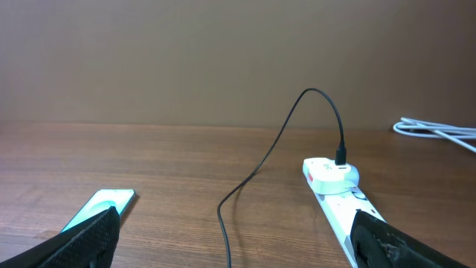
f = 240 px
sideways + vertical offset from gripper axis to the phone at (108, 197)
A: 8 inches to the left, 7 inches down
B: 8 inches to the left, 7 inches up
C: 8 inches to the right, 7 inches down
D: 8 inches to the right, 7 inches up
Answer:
A
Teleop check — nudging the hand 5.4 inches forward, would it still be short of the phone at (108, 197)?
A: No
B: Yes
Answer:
B
